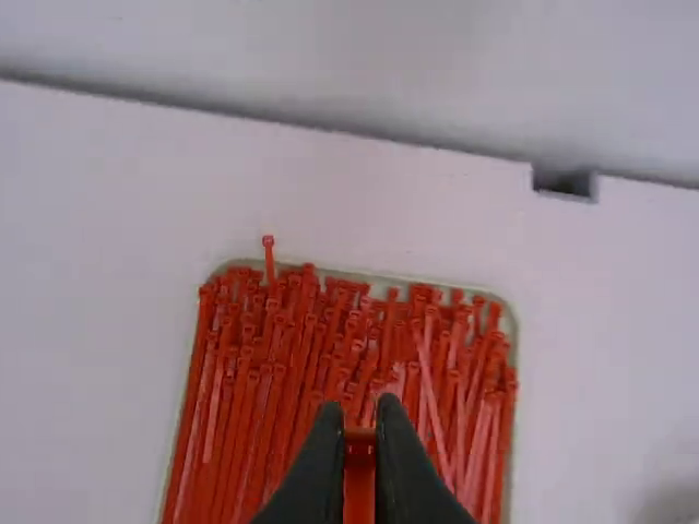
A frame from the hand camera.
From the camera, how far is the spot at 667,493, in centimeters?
Roughly 35.4 cm.

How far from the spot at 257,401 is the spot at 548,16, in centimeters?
Best guess: 33.2 cm.

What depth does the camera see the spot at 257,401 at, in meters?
The camera is 0.324 m from the spot at 257,401.

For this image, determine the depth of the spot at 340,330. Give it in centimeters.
About 34.7 cm from the camera.

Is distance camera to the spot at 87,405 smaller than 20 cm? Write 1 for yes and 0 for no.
0

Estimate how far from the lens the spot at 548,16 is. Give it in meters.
Depth: 0.267 m.

